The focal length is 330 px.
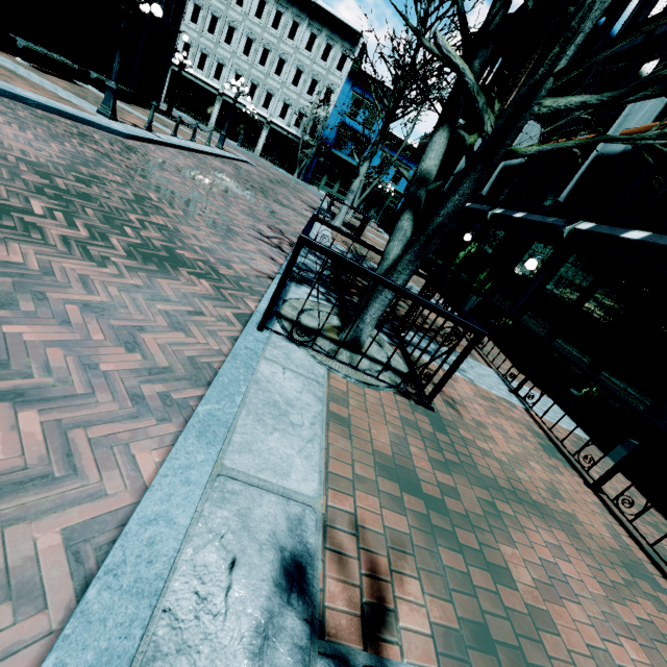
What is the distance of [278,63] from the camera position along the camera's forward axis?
31.3m

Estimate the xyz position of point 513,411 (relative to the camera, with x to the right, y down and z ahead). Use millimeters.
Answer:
(2763, 1193, 5125)

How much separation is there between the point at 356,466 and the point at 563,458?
367cm

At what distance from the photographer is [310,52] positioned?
102ft

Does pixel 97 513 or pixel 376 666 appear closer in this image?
pixel 376 666

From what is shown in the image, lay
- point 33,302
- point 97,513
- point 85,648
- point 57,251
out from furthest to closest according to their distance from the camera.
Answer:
point 57,251 > point 33,302 > point 97,513 > point 85,648

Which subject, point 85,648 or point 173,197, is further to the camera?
point 173,197

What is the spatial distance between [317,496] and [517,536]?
177 centimetres

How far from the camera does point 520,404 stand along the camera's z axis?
548 centimetres

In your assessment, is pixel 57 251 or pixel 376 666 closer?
pixel 376 666

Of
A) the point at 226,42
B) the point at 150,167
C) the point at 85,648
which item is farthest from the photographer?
the point at 226,42

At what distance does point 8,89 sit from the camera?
665 cm

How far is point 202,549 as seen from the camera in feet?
4.72

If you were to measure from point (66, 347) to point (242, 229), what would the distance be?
5.20 meters

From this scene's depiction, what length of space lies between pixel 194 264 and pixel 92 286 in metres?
1.51

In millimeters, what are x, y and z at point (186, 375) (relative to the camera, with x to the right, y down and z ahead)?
(-1104, 316, 2496)

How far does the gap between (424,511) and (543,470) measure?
238cm

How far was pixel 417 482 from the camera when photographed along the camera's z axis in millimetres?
2570

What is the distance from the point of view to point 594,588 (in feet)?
8.28

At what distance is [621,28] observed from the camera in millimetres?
11258

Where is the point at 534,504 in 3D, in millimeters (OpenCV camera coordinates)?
(1880, 1606, 3125)

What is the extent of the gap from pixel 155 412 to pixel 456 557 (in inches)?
83.3

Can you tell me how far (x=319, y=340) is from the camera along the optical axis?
3783 millimetres
